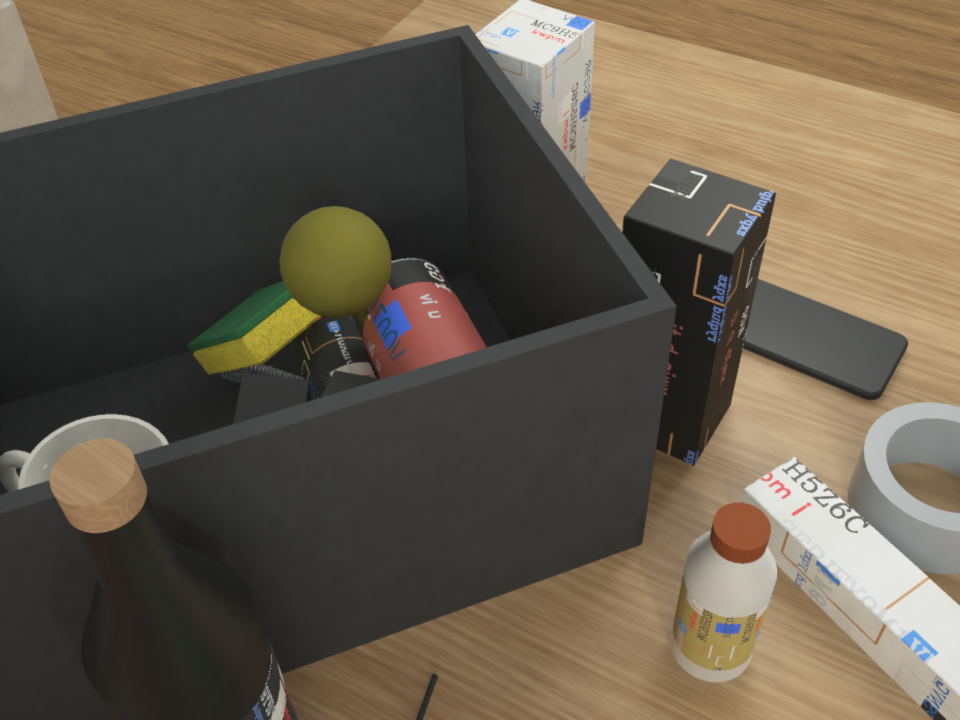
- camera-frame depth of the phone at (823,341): 82 cm
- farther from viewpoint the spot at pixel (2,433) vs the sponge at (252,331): the spot at pixel (2,433)
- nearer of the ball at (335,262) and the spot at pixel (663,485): the ball at (335,262)
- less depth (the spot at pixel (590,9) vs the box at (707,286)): the box at (707,286)
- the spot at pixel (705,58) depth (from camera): 110 cm
